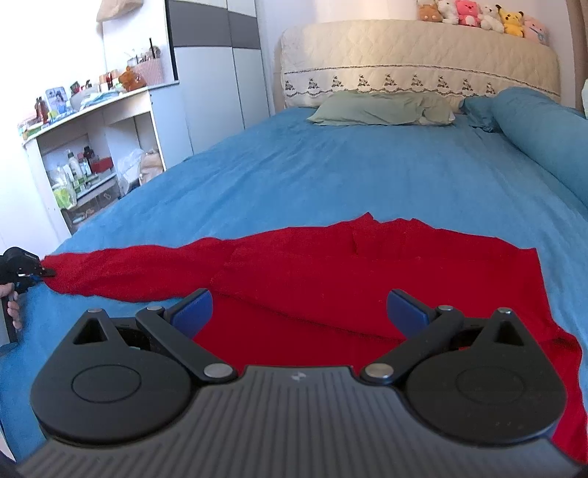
Q1. need distance the wide bed at column 330, row 176 to pixel column 456, row 332
Report lengths in mm. A rough figure will do. Return JSON.
A1. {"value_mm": 527}

Q2. camera to the white open shelf distance pls
Report lengths in mm. A rough figure will do. Return JSON.
A2. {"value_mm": 1017}

Q3. how far is it pixel column 262, row 225 to pixel column 223, row 250
Report lengths in mm. A rough figure will do. Return JSON.
A3. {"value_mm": 80}

Q4. Give the pixel coordinates of the pale green pillow. Return JSON.
A4. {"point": [382, 109]}

Q5. Locate a cream quilted headboard and estimate the distance from the camera (mm). Return JSON.
A5. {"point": [419, 55], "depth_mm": 1154}

